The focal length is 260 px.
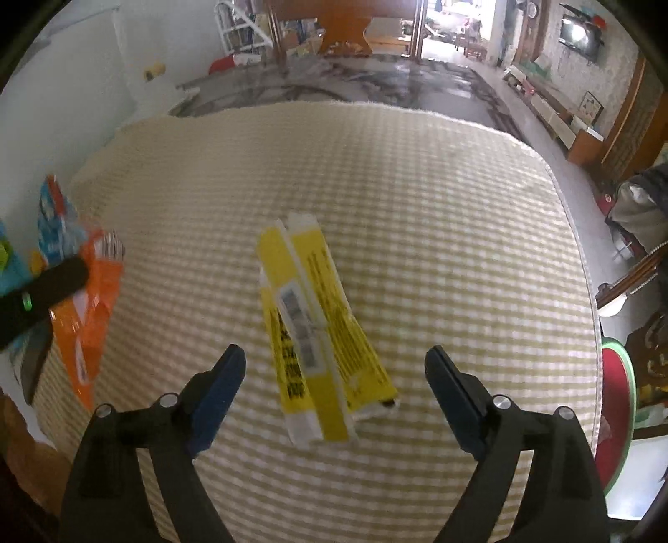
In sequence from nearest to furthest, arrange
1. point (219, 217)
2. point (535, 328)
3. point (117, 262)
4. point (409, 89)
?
point (117, 262)
point (535, 328)
point (219, 217)
point (409, 89)

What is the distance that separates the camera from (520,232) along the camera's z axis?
0.179m

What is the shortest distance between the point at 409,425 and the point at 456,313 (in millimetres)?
78

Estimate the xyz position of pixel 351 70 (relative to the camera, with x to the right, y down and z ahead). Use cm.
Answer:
(3.2, -40.4, 36.9)

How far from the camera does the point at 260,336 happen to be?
16.0cm

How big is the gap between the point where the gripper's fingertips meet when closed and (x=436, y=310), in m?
0.073

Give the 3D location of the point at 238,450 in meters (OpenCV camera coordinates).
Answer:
(-0.060, 0.106, 0.127)

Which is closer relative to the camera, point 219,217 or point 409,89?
point 219,217

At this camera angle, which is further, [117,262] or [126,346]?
[126,346]

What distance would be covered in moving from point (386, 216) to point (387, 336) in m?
0.094

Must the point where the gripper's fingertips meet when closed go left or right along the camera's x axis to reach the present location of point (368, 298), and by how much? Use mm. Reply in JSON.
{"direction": "right", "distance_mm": 21}

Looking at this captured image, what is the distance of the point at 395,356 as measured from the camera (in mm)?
148

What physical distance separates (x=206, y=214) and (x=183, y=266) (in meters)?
0.056

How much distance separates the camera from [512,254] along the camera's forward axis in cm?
17.1

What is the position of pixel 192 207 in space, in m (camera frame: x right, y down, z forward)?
(-0.142, -0.074, 0.222)

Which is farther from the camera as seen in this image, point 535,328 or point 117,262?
point 535,328

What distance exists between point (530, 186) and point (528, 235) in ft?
0.254

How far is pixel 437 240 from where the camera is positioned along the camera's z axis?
0.181 m

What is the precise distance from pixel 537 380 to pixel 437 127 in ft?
0.930

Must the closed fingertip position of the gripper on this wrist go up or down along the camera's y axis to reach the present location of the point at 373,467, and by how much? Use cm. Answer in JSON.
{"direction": "down", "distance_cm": 7.1}

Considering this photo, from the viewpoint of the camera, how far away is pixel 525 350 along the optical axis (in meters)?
0.138

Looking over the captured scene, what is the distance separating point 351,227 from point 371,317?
0.072m

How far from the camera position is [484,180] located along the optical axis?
0.680 ft

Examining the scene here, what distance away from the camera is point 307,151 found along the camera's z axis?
0.785 ft

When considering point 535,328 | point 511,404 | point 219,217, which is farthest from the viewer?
point 219,217

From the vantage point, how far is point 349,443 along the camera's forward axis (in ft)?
0.417

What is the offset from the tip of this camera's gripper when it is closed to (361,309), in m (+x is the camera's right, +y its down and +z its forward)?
(0.016, -0.018, 0.033)
